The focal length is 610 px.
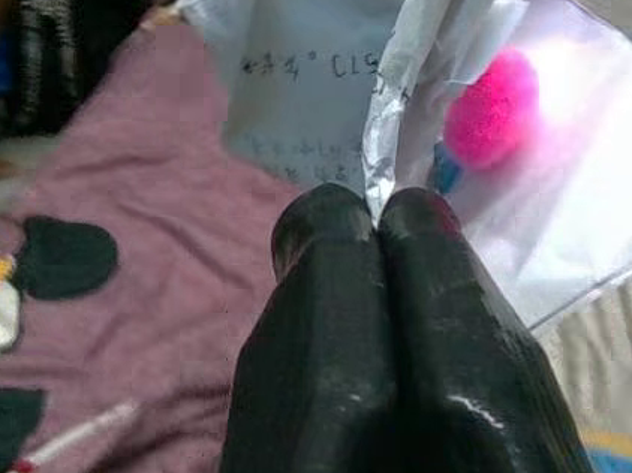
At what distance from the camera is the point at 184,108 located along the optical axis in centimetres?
69.0

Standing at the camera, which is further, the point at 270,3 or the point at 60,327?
the point at 60,327

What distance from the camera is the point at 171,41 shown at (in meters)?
0.816

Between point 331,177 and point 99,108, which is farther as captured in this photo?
point 99,108

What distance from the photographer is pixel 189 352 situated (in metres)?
0.441

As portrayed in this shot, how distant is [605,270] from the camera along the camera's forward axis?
11.6 cm

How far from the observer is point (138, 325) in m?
0.466

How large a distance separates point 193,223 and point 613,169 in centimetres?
46.3

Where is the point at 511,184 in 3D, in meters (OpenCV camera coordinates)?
(0.042, -0.011, 0.128)

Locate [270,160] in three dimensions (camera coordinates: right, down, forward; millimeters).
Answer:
(-10, -16, 131)

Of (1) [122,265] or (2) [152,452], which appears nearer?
(2) [152,452]

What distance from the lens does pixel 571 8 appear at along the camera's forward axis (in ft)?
0.394

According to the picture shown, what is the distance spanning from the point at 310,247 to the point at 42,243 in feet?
1.646

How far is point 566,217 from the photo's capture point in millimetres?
122

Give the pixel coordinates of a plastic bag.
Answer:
(548, 148)

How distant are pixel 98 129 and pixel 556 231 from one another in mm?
610

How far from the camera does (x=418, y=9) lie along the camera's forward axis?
0.101 metres

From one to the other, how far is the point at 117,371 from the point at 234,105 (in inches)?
13.76
